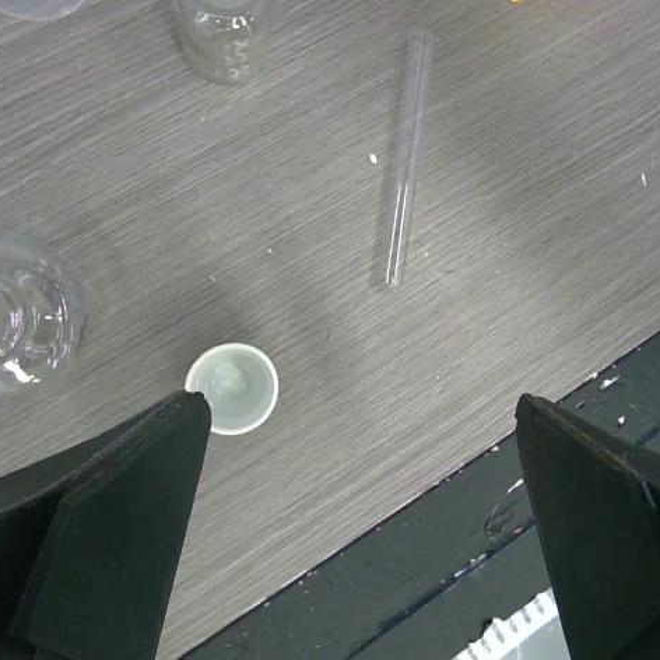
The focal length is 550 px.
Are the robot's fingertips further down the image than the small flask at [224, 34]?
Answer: yes
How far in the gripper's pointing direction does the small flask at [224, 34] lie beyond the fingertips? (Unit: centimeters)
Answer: about 18.2 cm
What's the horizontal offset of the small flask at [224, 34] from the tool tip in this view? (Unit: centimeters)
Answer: 6.2 cm to the left
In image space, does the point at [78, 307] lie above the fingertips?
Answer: yes
